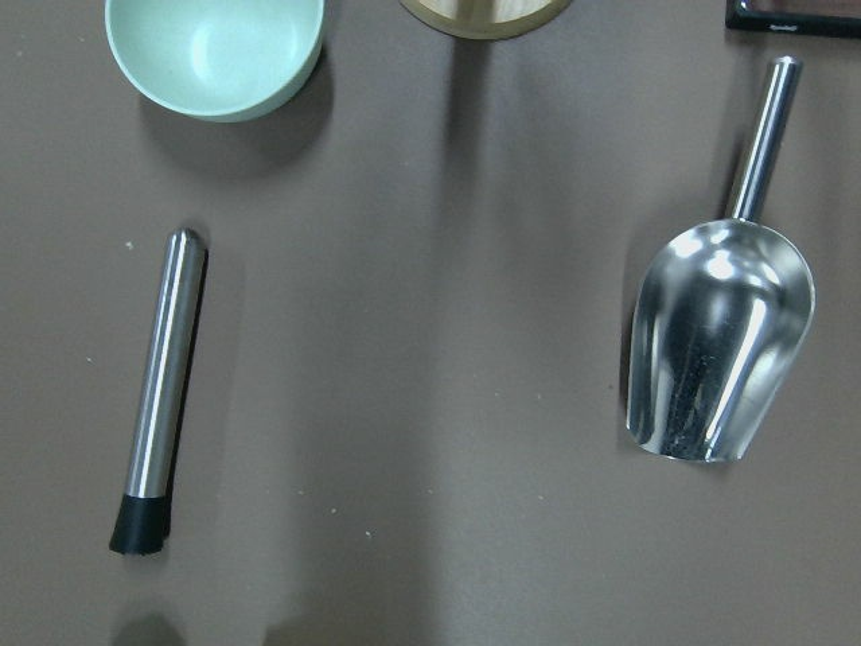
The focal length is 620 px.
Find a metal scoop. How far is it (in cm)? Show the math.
Position in the image: (724, 303)
Edge pixels: (681, 234), (813, 300)
Size in the image = √((813 - 681)² + (300 - 234)²) = 148 px
Real size ≈ 8.2 cm
Distance from the camera = focal length × real size / size in the image = 620 × 8.2 / 148 = 34.4 cm
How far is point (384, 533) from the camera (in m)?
0.400
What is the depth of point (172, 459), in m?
0.413
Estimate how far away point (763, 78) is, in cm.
39.8
